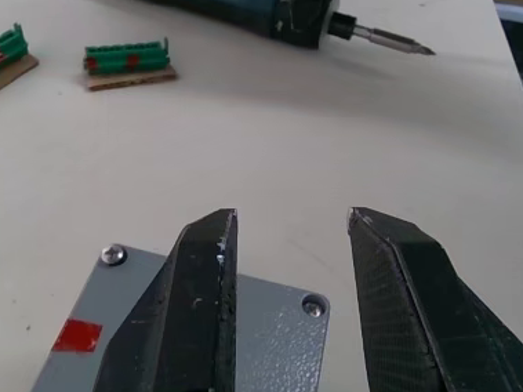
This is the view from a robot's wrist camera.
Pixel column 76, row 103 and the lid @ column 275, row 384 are 8 inches apart.
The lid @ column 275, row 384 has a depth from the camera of 6 inches.
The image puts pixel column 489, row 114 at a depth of 13 inches.
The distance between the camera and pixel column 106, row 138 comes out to 11 inches.
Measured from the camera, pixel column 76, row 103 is 12 inches away.
